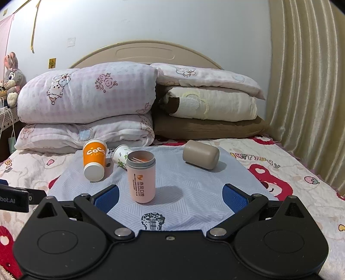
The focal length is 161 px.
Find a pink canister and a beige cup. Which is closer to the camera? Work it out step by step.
Pink canister: at (141, 176), depth ≈ 31.0 cm
Beige cup: at (200, 156), depth ≈ 48.2 cm
Comparison: 31.0 < 48.2
Answer: pink canister
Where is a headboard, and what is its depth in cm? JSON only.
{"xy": [144, 50], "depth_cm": 91.3}
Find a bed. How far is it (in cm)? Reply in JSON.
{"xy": [280, 163], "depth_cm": 59.8}
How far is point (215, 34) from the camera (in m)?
0.972
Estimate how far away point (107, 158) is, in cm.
52.6
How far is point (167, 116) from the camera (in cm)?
73.7
